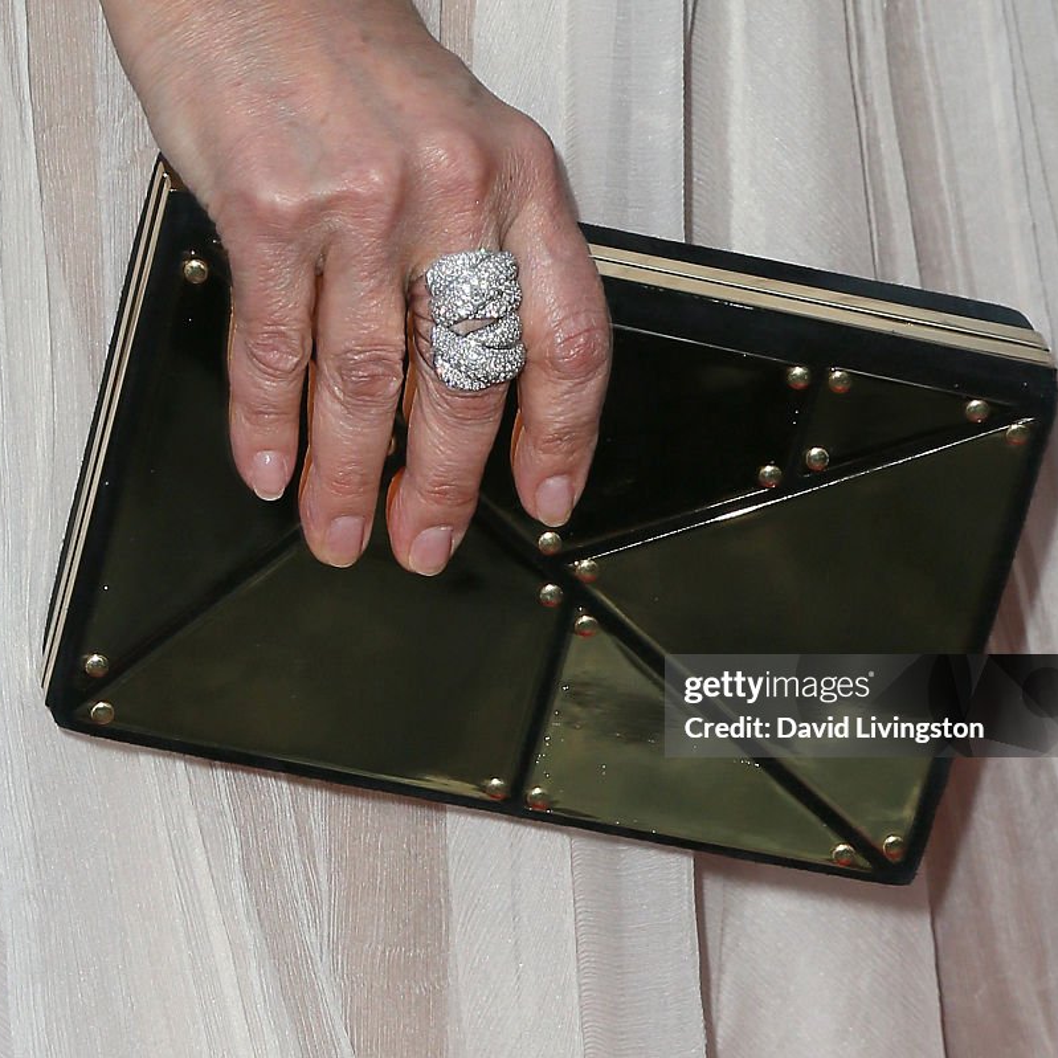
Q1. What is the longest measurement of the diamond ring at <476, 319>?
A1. approx. 28 millimetres

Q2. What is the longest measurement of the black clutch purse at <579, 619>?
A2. approx. 228 millimetres

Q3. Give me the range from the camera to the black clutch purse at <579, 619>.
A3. approx. 485 millimetres

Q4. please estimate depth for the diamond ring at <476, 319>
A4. approx. 409 millimetres

